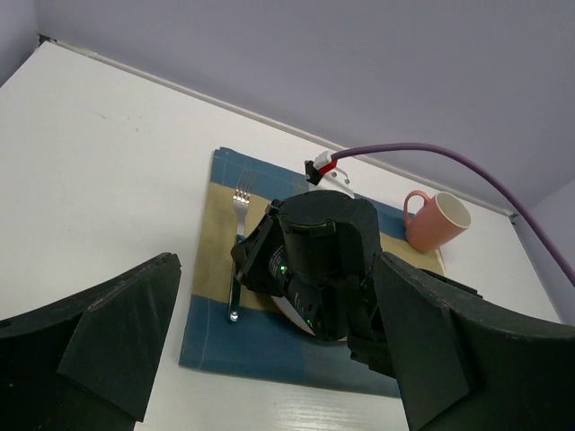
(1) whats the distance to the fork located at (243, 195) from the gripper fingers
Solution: 16.4 inches
